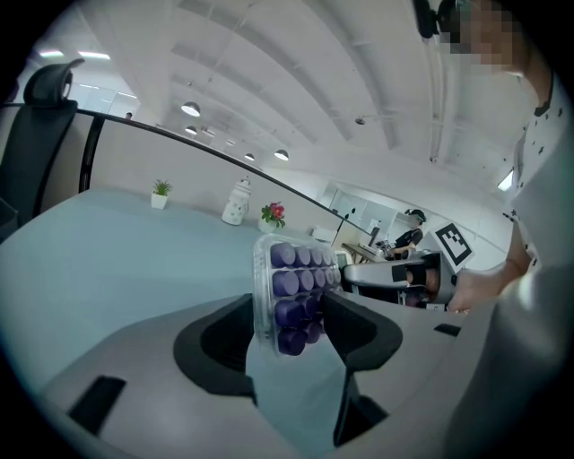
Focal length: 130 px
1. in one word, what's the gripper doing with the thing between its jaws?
holding
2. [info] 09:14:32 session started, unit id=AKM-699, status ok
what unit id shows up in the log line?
the unit id in the log is AKM-699.
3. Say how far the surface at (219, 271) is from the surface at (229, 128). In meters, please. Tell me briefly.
Approximately 6.19 m.
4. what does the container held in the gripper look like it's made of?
clear plastic
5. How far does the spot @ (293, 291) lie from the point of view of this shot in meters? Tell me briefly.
Roughly 0.10 m.
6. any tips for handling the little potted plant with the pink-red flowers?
hold it by the pot, keep it upright
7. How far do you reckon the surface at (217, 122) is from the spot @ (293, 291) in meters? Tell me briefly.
Close to 6.26 m.
